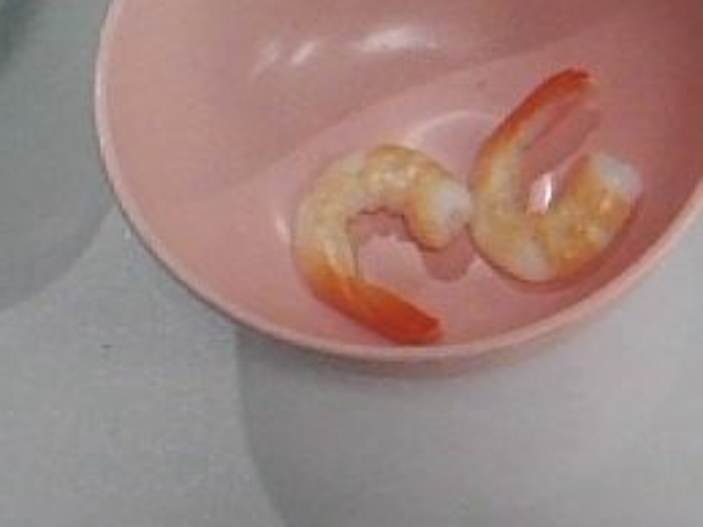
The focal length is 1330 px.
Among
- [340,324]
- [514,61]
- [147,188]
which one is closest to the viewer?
[147,188]

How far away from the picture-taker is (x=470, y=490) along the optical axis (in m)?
0.30

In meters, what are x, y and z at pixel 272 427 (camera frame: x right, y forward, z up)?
(-0.019, 0.317, -0.039)

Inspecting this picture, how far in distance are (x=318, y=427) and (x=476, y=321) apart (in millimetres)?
45

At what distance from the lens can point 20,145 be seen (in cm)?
36.0

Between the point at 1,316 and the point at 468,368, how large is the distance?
12.5cm

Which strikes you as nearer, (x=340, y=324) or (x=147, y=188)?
(x=147, y=188)

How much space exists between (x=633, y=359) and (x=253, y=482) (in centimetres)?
9.4

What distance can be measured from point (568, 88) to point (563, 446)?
0.09 metres

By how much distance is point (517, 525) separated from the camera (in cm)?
29.8

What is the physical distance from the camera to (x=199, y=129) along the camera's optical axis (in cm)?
31.2

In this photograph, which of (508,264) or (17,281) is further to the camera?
(17,281)

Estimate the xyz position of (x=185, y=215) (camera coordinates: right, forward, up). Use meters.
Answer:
(-0.035, 0.296, 0.010)

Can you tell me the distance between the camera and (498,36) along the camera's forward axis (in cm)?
33.8

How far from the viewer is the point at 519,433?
307 mm

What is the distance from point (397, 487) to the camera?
0.31 m

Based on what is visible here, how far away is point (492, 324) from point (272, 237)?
0.06 meters

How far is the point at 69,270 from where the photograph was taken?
342 mm

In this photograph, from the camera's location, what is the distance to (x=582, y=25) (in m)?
0.32

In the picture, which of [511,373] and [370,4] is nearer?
[511,373]

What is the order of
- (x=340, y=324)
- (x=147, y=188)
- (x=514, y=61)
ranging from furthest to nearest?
1. (x=514, y=61)
2. (x=340, y=324)
3. (x=147, y=188)

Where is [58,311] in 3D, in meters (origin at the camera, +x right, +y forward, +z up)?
(-0.071, 0.338, -0.012)

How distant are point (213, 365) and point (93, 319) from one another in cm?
3.3
